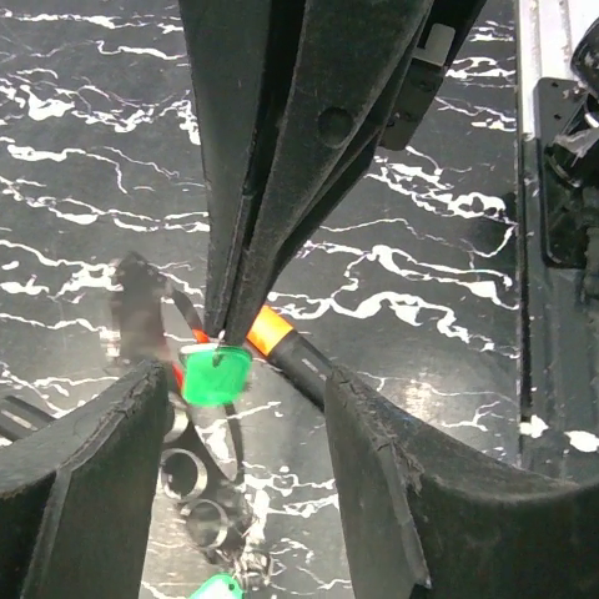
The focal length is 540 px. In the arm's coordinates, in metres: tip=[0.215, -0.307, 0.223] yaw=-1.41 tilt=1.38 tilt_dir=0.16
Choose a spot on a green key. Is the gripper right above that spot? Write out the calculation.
Green key: at (216, 365)
Spot straight below the gripper: (244, 493)
Error right in the picture: about -0.008 m
Error up in the picture: about 0.010 m
Picture right, in the arm's axes = (cos(yaw), sin(yaw)) = (cos(-1.41), sin(-1.41)) = (0.160, -0.987)
Picture up, in the arm's axes = (-sin(yaw), cos(yaw)) = (0.987, 0.160)
Move = error right * picture right + error up * picture up = -0.008 * (0.160, -0.987) + 0.010 * (0.987, 0.160) = (0.009, 0.009) m
Goal = tip + move = (0.215, -0.307) + (0.009, 0.009) = (0.224, -0.298) m
Length of the move = sqrt(0.009^2 + 0.009^2) = 0.013 m
Lined up (within 0.02 m)? 0.013 < 0.02, so yes
